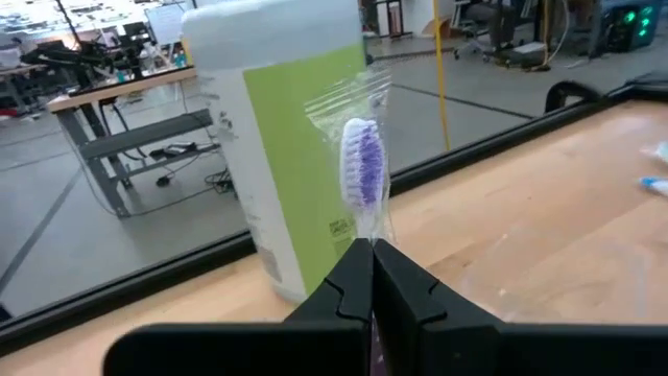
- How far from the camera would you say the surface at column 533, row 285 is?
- 0.247 metres
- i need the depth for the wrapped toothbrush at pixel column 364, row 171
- 0.101 metres
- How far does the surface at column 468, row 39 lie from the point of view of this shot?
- 4.972 metres
